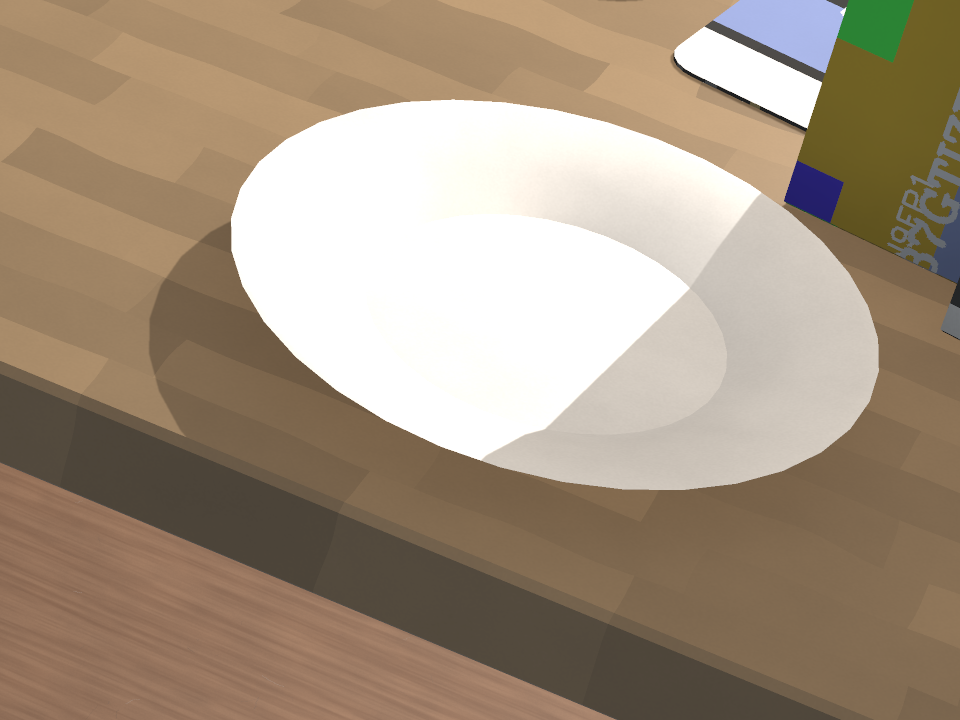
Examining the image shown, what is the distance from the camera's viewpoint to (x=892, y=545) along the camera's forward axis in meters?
0.73

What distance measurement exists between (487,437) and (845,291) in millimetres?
127

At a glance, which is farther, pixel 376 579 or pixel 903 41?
pixel 903 41

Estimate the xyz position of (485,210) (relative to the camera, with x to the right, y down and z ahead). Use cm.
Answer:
(0.1, -3.9, 80.5)

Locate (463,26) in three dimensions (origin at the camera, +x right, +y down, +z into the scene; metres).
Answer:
(-0.005, -0.098, 0.892)

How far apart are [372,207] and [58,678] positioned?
80.9cm

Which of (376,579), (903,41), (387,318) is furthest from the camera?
(903,41)

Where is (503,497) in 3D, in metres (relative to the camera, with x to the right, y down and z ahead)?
(0.005, 0.032, 0.713)

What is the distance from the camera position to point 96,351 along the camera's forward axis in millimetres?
725

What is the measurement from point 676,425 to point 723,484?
0.127ft

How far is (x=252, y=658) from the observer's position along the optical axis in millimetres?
1592

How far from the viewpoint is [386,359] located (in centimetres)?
73.5

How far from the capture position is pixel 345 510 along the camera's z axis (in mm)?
699

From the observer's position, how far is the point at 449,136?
32.04 inches

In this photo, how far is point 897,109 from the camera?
817mm

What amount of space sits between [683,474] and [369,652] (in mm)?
921

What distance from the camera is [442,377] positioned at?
74.0cm

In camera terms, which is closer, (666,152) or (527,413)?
(527,413)

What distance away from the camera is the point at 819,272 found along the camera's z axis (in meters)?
0.80

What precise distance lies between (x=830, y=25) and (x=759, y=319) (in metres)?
0.19

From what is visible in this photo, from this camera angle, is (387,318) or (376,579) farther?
(387,318)

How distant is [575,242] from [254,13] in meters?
0.13

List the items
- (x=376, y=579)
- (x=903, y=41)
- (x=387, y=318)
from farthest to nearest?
(x=903, y=41) > (x=387, y=318) > (x=376, y=579)
